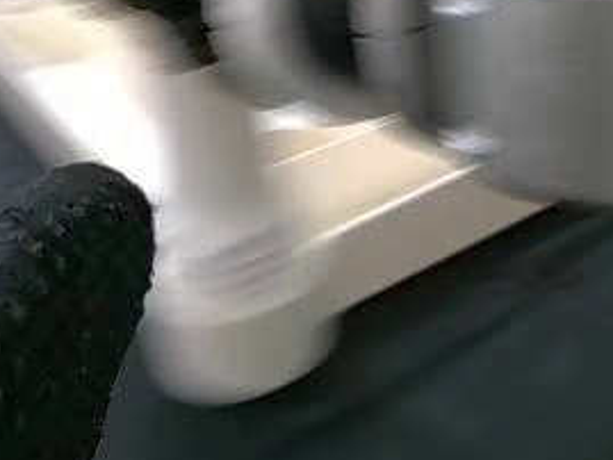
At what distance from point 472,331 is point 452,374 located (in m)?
0.02

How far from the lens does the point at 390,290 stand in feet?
1.07

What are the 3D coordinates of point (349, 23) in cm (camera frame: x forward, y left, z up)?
(18.2, -0.9, 4.1)

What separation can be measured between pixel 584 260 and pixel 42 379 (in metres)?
0.28

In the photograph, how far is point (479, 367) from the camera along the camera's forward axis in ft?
0.95

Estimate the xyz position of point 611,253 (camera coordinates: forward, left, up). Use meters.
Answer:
(0.329, -0.109, -0.008)

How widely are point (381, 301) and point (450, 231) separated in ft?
0.13

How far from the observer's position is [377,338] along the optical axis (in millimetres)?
307

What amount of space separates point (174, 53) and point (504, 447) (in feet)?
0.46

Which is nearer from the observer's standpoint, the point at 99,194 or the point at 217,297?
the point at 99,194

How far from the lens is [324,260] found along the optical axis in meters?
0.30

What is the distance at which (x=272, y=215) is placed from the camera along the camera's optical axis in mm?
282

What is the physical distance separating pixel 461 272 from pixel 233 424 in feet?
0.33

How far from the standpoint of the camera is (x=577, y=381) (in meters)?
0.28

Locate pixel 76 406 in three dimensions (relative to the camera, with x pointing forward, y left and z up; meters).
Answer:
(0.083, 0.019, -0.015)

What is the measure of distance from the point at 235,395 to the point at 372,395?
0.04 meters

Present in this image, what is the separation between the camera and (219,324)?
279 millimetres

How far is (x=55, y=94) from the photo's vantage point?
0.45 m

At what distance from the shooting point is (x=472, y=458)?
263mm
